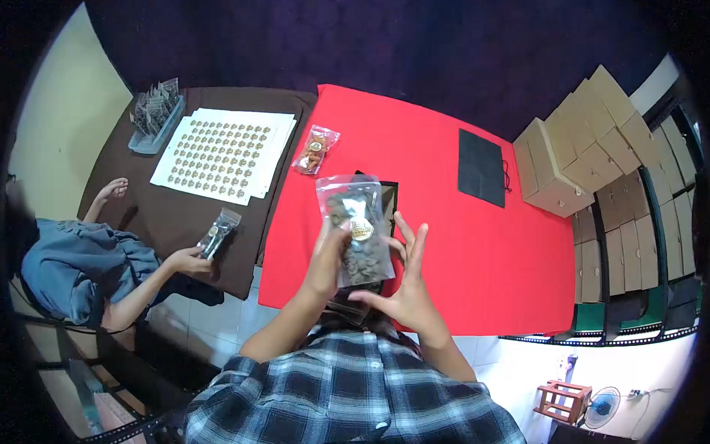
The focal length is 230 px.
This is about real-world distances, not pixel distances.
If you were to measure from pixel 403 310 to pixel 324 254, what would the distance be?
131mm

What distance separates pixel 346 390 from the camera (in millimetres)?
222

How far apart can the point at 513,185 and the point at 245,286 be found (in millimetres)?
1027

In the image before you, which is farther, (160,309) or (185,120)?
(160,309)

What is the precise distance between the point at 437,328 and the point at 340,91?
0.85 m

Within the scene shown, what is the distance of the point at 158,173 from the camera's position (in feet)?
2.14

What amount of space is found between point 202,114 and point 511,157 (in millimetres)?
1352

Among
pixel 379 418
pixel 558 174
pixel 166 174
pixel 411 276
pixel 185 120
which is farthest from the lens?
pixel 185 120

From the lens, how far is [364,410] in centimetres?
19.5

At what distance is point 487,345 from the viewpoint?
52.64 inches

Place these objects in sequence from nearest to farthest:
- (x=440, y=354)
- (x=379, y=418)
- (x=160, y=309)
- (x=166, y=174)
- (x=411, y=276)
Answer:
(x=379, y=418) → (x=411, y=276) → (x=440, y=354) → (x=166, y=174) → (x=160, y=309)

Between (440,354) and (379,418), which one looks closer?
(379,418)

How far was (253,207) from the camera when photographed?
2.243 ft

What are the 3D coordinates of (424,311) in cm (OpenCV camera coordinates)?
(9.9, 12.7, 30.0)

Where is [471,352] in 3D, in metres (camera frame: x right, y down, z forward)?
(0.836, 0.939, 1.303)

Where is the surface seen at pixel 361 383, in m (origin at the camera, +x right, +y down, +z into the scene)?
(0.008, 0.203, 0.239)

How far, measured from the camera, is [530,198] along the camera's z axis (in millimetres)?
706

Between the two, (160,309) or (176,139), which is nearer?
(176,139)

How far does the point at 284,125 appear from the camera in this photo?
775mm

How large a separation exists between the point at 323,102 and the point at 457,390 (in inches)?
35.27

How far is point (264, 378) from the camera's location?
228 millimetres

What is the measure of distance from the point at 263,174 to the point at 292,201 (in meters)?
0.17

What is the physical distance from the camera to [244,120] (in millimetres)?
767
